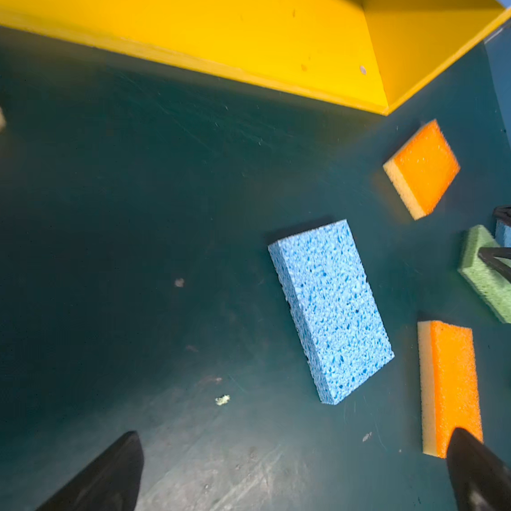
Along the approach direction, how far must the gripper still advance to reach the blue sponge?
131 mm
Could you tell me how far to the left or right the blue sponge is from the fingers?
right: 28 mm
